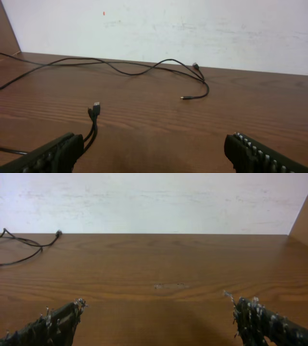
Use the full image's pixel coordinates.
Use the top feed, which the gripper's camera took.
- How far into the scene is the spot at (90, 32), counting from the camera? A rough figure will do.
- 0.58 metres
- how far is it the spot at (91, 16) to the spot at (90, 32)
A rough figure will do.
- 0.06 metres
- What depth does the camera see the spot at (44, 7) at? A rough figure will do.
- 0.54 metres
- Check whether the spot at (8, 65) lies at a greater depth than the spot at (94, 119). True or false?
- true
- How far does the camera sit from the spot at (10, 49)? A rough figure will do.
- 0.59 metres
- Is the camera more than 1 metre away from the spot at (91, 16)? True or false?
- false
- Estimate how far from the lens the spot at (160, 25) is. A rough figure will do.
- 0.55 metres
